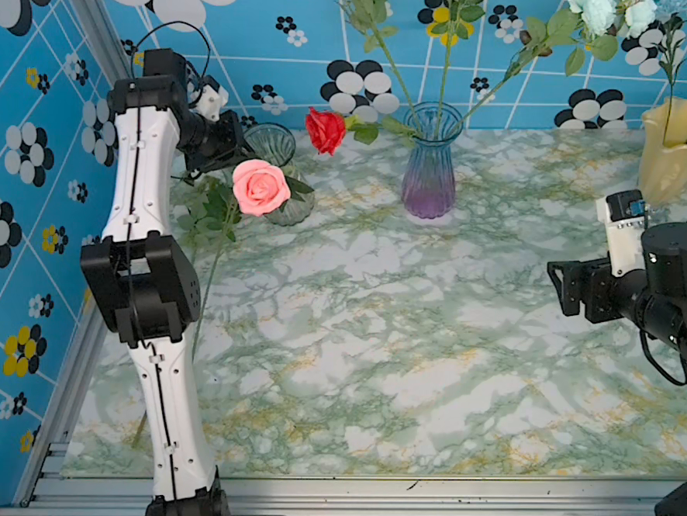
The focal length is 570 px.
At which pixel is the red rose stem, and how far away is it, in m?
(369, 132), 0.884 m
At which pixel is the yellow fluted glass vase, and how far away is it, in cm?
(678, 137), 100.1 cm
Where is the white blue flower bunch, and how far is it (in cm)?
(593, 17), 75.2 cm
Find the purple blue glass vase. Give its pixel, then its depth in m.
(430, 177), 1.077 m
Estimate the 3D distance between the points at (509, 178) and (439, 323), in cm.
35.7
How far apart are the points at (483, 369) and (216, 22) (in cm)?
77.2
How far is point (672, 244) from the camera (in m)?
0.532
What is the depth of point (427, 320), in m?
0.964
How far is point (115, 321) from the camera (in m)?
0.614
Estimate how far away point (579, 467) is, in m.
0.819
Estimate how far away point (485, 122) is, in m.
1.241
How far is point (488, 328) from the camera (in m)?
0.956
